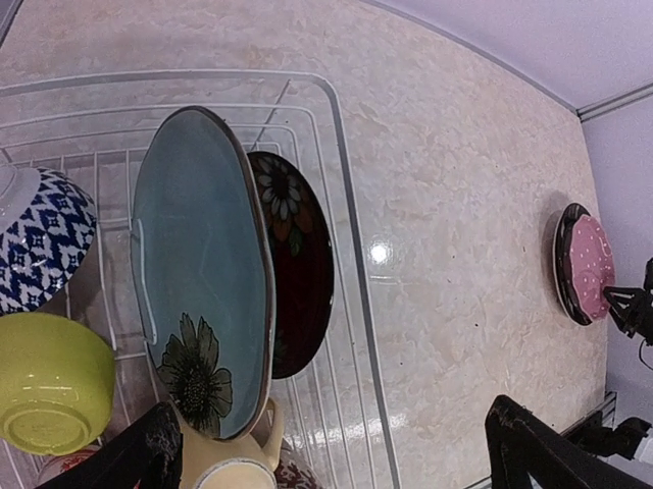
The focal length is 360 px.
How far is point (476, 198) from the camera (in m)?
0.475
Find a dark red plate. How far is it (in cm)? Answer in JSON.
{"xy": [298, 231], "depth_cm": 22.8}
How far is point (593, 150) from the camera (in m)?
0.758
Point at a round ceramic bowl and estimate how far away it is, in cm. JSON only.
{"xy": [46, 211], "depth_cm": 16.5}
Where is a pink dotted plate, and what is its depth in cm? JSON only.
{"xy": [590, 254], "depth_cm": 54.9}
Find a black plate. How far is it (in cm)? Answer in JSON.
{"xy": [567, 295], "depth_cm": 50.1}
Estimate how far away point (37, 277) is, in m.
0.160
